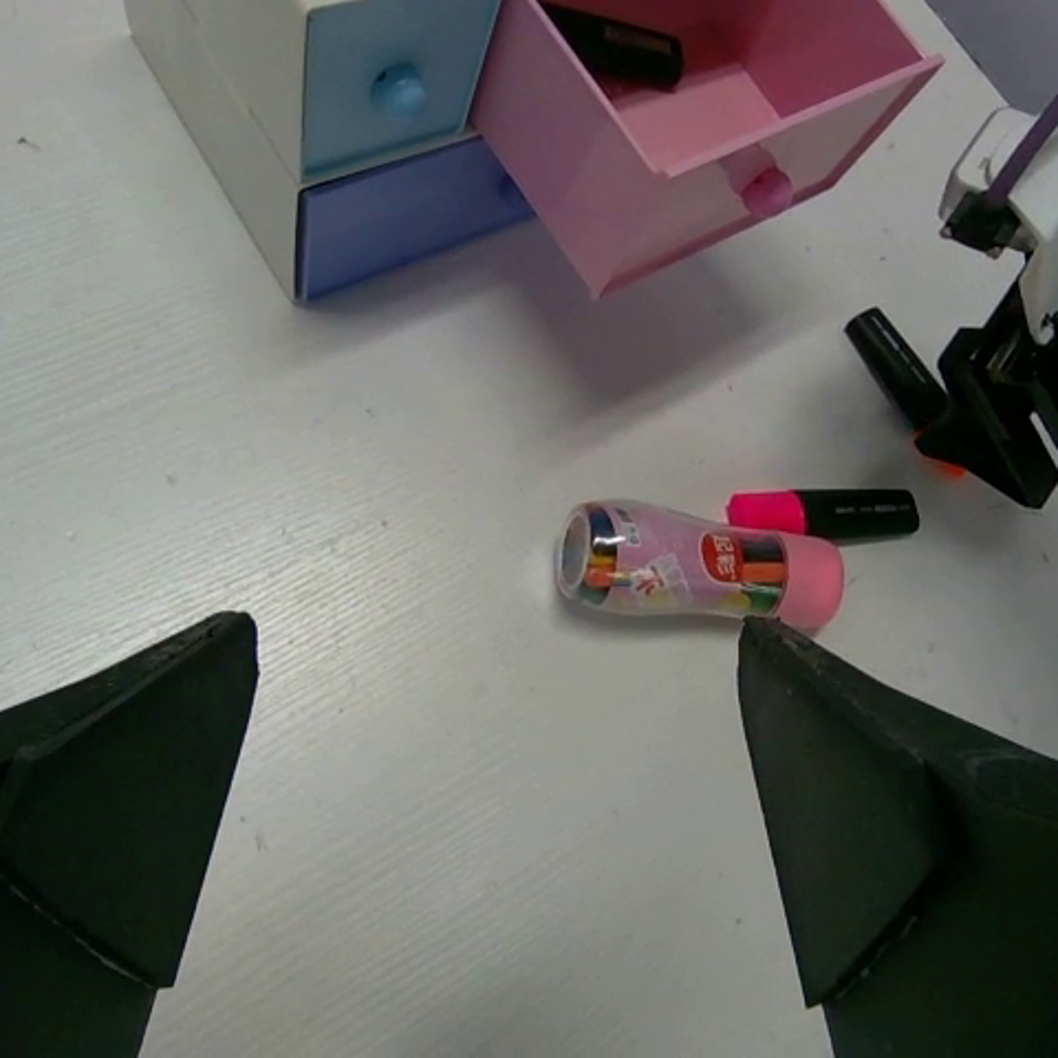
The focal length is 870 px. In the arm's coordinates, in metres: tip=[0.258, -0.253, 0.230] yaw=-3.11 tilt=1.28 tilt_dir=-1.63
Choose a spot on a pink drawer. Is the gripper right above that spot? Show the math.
Pink drawer: at (635, 175)
Going straight down, the gripper lands at: (353, 772)
Offset right in the image ≈ 0.063 m
Offset up in the image ≈ 0.181 m
Image right, in the arm's axes = (cos(yaw), sin(yaw)) = (cos(-3.11), sin(-3.11)) = (-1.000, -0.032)
Image up, in the arm's axes = (-sin(yaw), cos(yaw)) = (0.032, -1.000)
Move = offset right · image right + offset up · image up = 0.063 · (-1.000, -0.032) + 0.181 · (0.032, -1.000) = (-0.057, -0.183) m
Target = tip + move = (0.258, -0.253) + (-0.057, -0.183) = (0.201, -0.436) m
Length of the move = √((-0.057)² + (-0.183)²) = 0.192 m
Lined up (within 0.02 m)? 0.192 ≥ 0.02, so no
